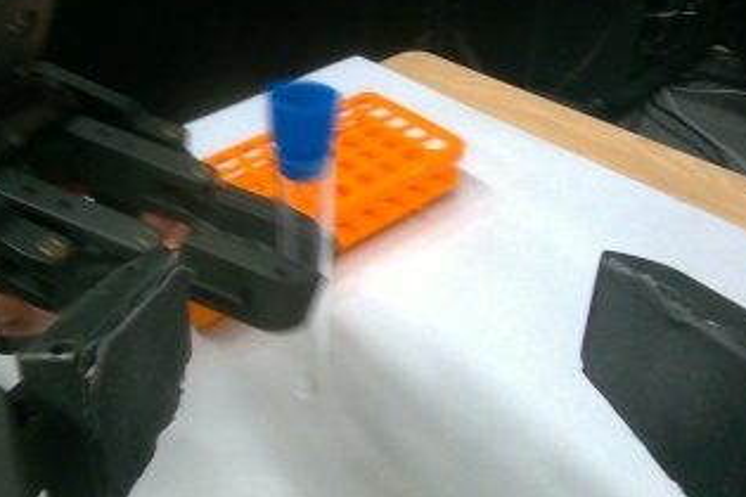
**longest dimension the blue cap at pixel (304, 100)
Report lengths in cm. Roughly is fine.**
2 cm

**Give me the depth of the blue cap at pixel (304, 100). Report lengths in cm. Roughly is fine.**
12 cm

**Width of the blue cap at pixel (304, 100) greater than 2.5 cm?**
nope

